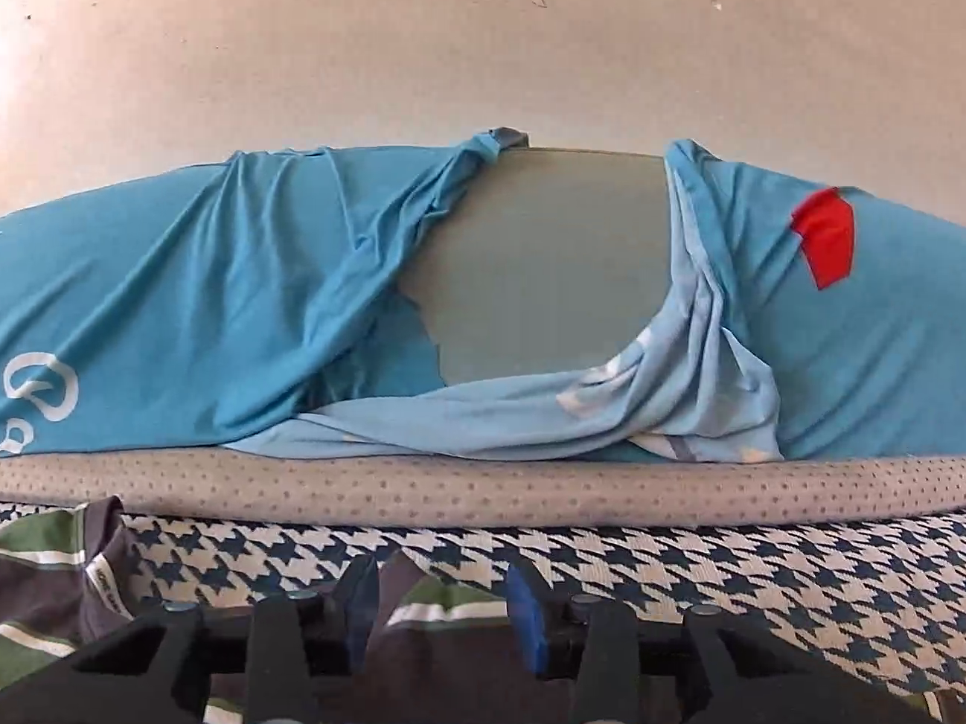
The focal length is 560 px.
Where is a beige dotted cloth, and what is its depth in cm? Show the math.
Position in the image: (195, 483)
Opposite edges: (436, 527), (437, 458)
Size in the image = sqrt((437 - 436)^2 + (527 - 458)^2) = 69 px
Physical size: about 3.2 cm
Distance from the camera = focal length * physical size / size in the image = 560 * 3.2 / 69 = 26.0 cm
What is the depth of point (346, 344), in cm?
25.5
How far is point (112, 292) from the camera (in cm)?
26.9
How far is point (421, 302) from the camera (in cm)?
26.2
